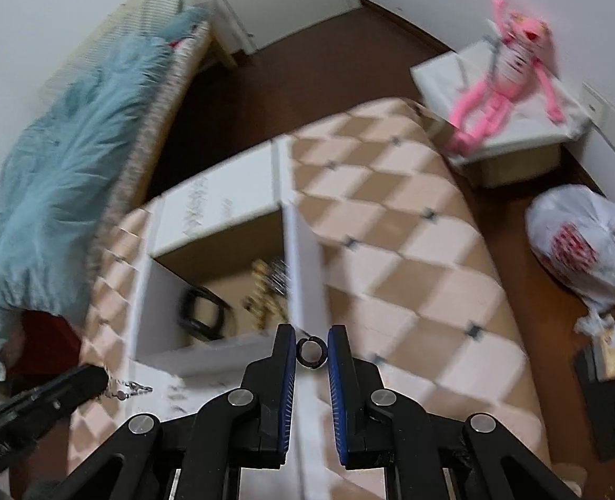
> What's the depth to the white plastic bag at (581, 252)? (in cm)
42.3 cm.
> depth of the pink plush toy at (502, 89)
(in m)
0.615 m.
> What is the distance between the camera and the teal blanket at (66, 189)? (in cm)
53.9 cm.
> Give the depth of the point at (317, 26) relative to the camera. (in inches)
76.4 in.
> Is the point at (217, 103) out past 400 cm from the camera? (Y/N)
N.
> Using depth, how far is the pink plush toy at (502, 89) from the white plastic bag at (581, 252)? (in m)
0.440 m.
